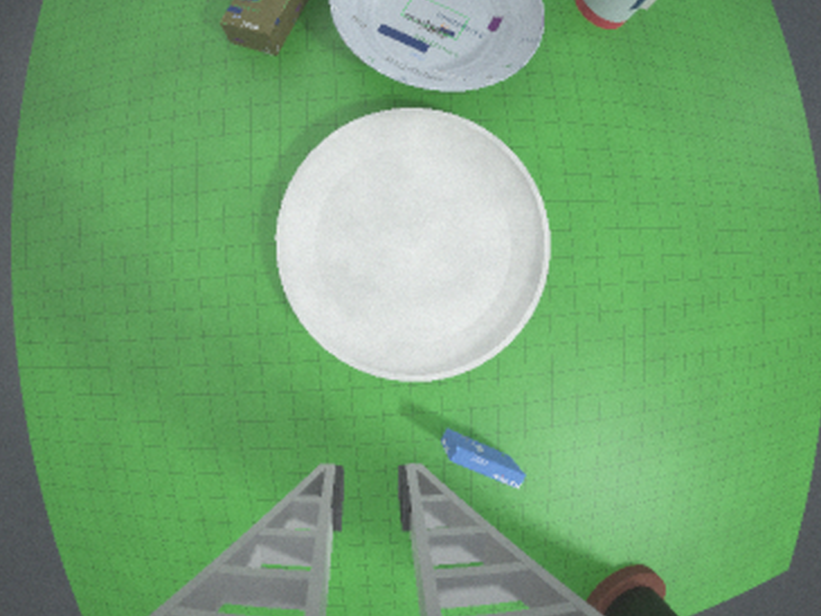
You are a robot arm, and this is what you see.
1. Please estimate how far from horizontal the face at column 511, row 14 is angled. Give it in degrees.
43
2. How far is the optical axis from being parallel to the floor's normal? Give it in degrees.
6
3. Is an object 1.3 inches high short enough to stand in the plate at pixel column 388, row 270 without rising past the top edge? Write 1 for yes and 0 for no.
0
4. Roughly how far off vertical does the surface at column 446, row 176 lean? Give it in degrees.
90
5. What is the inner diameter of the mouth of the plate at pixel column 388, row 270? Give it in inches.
7.6
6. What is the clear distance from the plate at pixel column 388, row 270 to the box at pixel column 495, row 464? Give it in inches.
1.8
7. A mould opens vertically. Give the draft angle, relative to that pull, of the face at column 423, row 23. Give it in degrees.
90
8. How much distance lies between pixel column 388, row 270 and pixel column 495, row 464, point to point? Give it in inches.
6.4
